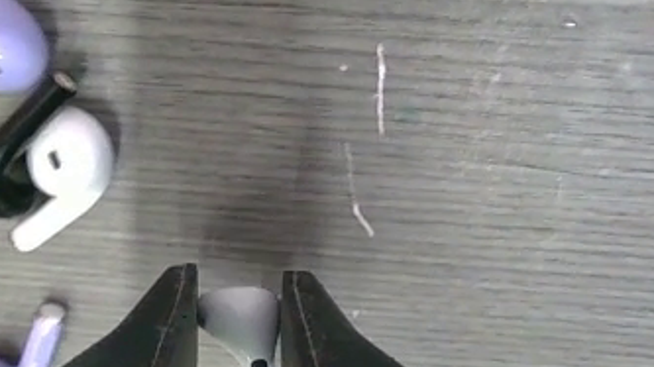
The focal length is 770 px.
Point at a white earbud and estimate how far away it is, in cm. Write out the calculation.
Location: (71, 156)
Edge pixels: (30, 175), (105, 188)
Size in pixels = √((105 − 30)² + (188 − 175)²) = 76 px
True size ≈ 1.4 cm
Depth = focal length × true size / size in pixels = 770 × 1.4 / 76 = 14.2 cm
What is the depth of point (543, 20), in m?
0.131
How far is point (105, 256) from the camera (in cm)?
15.8
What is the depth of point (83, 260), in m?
0.159
